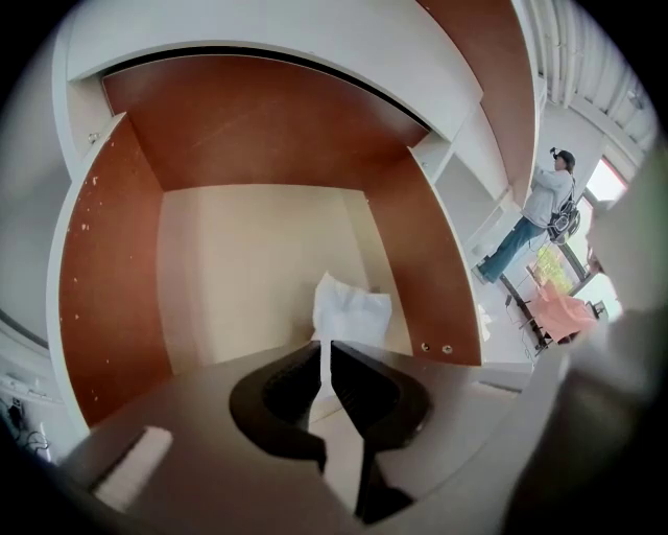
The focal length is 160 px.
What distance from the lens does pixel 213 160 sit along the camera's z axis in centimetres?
12.1

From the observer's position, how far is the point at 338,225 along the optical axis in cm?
19.6

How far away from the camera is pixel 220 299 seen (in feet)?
0.397

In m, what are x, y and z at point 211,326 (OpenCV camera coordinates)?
(-0.105, 0.054, 0.111)

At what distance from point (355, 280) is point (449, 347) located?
0.451 ft

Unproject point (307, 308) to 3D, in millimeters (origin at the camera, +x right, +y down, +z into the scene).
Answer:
(-25, 44, 152)

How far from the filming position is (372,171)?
0.194 meters

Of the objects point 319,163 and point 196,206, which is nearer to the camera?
point 196,206

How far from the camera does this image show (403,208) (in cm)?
18.0

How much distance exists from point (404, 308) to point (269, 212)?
0.207 m

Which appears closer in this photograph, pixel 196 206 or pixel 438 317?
pixel 196 206

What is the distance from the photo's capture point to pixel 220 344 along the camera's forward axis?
11.1 centimetres

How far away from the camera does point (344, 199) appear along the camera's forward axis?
214mm

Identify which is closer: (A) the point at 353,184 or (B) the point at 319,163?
(B) the point at 319,163

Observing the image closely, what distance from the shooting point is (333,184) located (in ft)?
0.681

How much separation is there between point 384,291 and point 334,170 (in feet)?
0.547

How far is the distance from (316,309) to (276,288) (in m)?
0.044

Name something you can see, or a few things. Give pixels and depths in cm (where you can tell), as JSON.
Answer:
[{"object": "open desk drawer", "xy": [251, 250], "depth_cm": 14.4}, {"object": "person", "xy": [543, 209]}]
